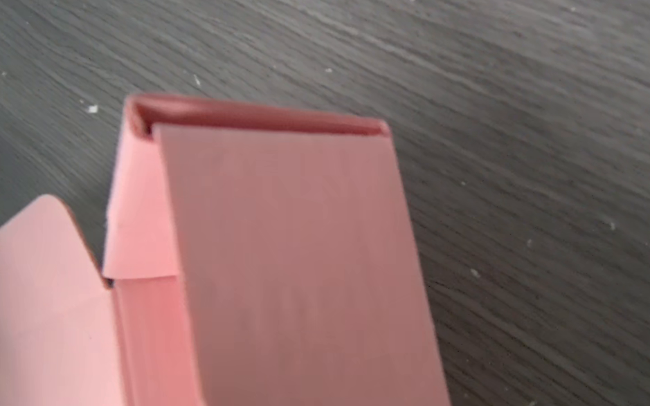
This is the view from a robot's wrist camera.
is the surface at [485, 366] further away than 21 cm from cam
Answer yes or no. No.
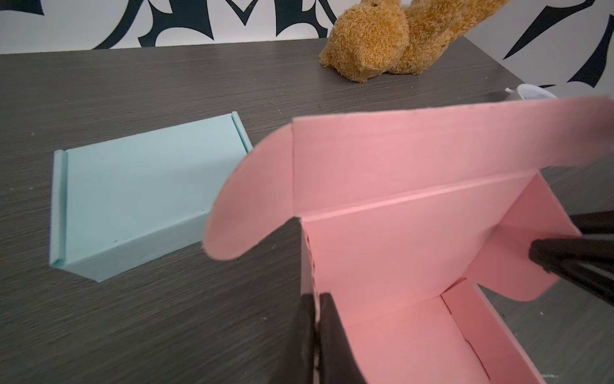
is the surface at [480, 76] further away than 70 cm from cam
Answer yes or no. No.
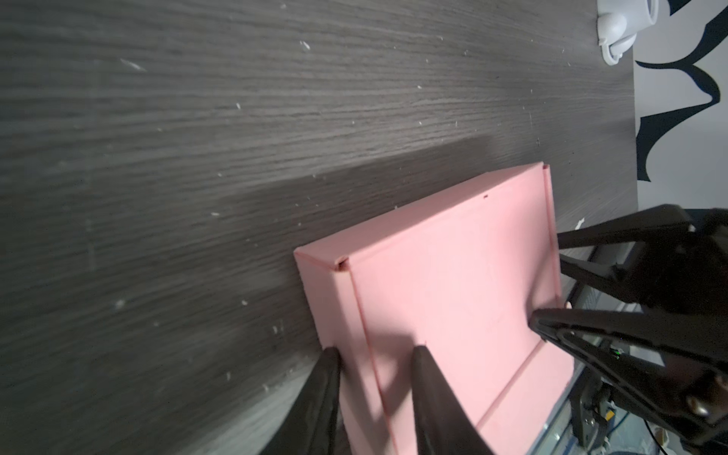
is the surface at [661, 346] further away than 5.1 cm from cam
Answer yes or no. Yes.
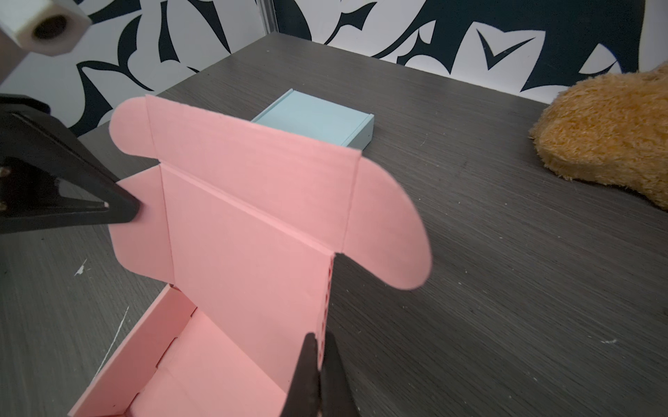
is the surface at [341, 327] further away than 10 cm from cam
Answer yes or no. Yes.
